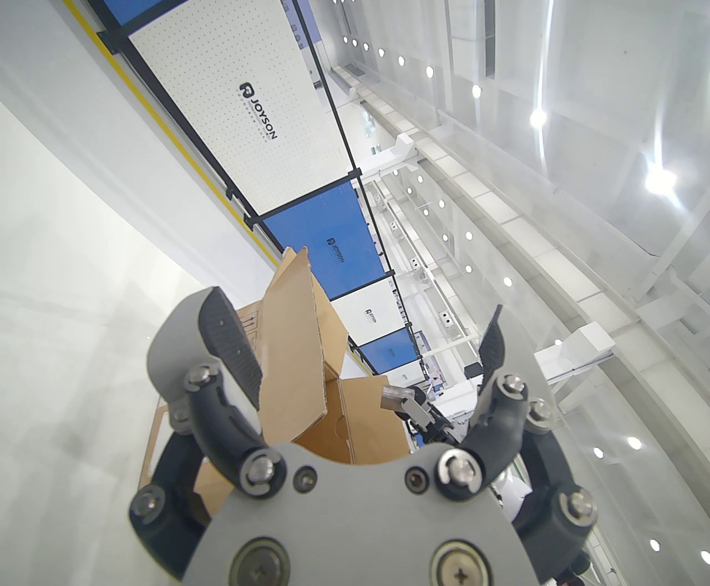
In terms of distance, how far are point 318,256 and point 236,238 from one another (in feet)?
3.075

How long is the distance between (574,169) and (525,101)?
170.1 centimetres

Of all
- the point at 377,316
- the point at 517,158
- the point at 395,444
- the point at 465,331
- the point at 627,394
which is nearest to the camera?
the point at 395,444

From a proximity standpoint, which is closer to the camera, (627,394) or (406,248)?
(627,394)

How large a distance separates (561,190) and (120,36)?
6670 millimetres

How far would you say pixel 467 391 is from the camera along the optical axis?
5.561 meters

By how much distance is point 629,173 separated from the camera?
4002 mm

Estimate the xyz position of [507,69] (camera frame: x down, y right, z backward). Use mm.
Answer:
(-4501, 2895, -4996)

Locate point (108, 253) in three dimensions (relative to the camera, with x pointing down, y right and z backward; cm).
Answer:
(-5.7, -36.2, -36.0)

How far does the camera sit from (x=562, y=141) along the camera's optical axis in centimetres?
479.5

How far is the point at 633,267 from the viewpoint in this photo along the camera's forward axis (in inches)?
180.02

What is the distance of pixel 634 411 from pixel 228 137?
24.516 ft

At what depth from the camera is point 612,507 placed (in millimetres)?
5078

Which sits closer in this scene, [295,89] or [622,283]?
[295,89]

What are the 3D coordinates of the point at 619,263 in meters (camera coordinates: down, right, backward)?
(-0.569, 4.869, -4.748)

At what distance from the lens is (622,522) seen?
15.998 ft

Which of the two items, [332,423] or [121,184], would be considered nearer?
[332,423]

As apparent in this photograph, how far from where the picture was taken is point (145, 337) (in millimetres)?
367

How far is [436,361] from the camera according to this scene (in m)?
7.369

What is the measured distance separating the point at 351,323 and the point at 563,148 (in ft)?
17.149

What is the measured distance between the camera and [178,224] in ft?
5.059

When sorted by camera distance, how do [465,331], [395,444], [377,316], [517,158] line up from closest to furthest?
[395,444], [377,316], [517,158], [465,331]

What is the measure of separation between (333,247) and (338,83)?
28.928 ft
